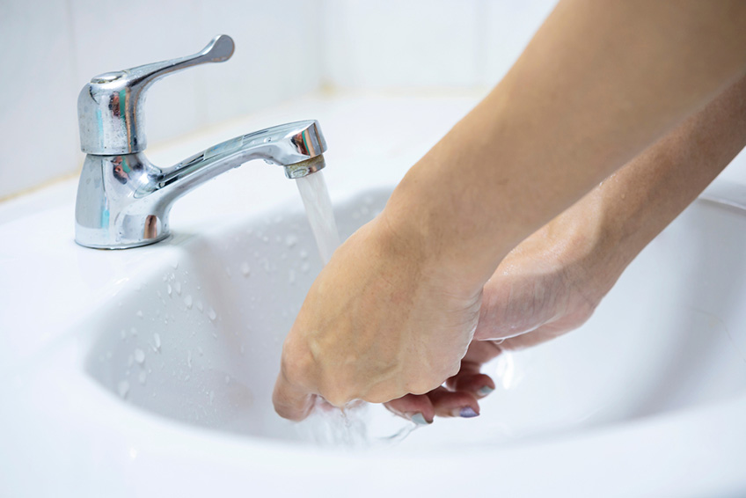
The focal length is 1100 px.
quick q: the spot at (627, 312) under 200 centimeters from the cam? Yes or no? Yes.
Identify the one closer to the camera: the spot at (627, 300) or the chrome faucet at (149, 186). The chrome faucet at (149, 186).
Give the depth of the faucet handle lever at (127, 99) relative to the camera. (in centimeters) Roughly 72.7 centimeters.
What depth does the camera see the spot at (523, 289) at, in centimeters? Roughly 78.6 centimeters.
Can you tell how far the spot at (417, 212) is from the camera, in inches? Roughly 24.1 inches.
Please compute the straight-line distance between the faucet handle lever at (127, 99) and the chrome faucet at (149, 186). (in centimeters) Roughly 6.3 centimeters.
